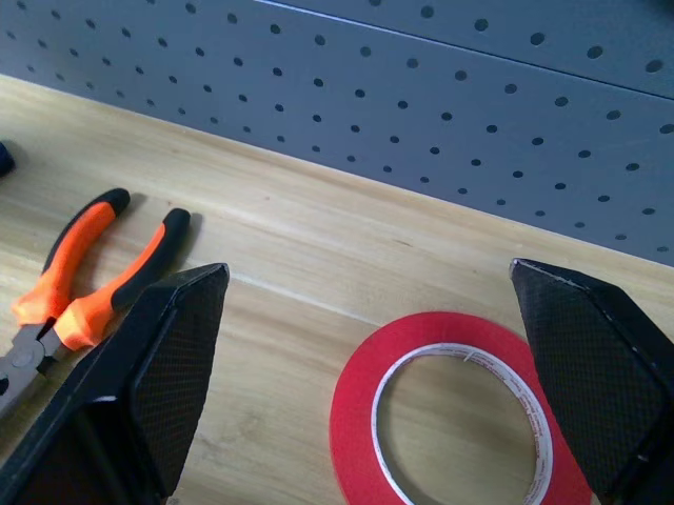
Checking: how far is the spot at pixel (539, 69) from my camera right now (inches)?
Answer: 7.6 in
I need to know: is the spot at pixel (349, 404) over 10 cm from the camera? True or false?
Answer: True
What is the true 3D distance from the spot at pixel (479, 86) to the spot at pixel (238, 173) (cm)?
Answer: 15.1 cm
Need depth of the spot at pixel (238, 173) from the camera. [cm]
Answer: 26.9 cm
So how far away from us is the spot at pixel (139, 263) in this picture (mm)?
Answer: 216 mm
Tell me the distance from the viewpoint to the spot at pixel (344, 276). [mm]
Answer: 229 mm
